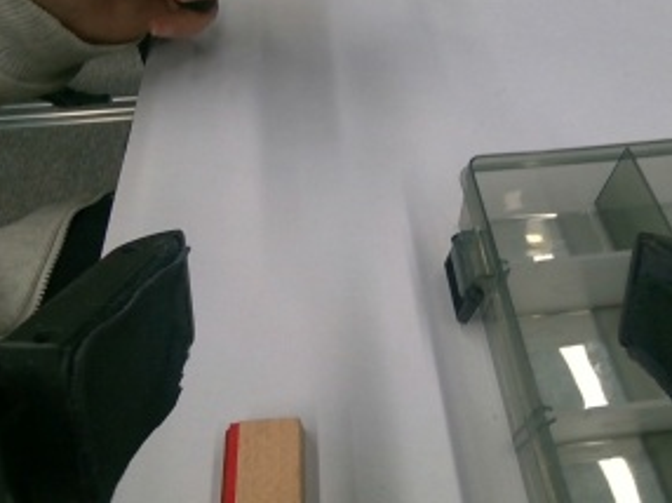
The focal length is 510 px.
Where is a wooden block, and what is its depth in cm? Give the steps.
Position in the image: (264, 452)
Opposite edges: (224, 460), (301, 460)
Apparent span = 301 - 224 = 77 px
Actual span ≈ 2.5 cm
Depth = focal length * actual span / apparent span = 510 * 2.5 / 77 = 16.6 cm
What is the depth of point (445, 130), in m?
0.264
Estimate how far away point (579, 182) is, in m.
0.211
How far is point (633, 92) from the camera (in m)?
0.277
